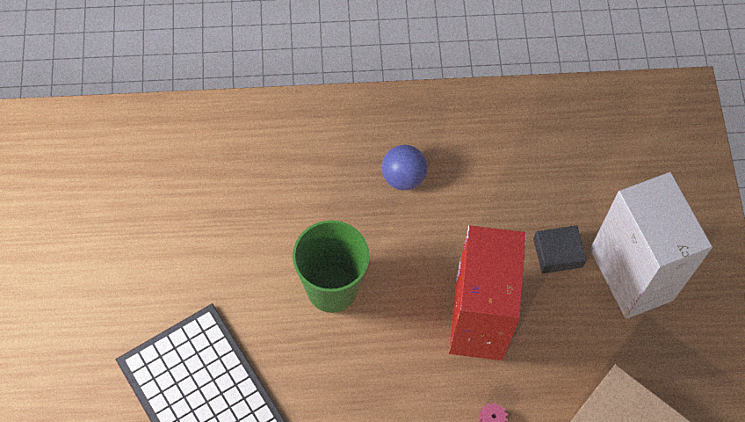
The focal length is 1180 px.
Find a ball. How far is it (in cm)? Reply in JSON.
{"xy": [404, 167], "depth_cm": 144.2}
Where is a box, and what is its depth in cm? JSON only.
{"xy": [649, 244], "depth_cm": 127.9}
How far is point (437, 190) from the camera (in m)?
1.49
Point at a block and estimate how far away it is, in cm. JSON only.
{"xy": [560, 249], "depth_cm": 143.1}
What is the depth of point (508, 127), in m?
1.53
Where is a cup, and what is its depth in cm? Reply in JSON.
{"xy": [331, 264], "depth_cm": 143.4}
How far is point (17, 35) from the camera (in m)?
2.36
